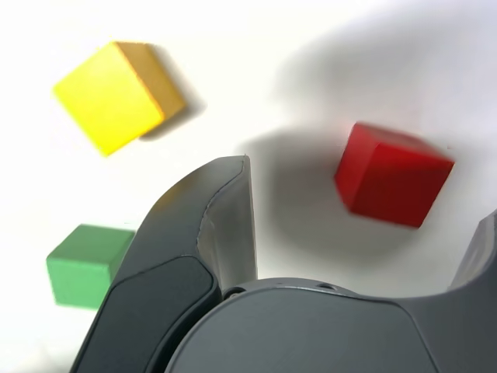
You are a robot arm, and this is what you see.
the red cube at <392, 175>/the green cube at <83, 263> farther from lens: green cube
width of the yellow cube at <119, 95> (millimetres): 54
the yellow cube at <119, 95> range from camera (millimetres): 138
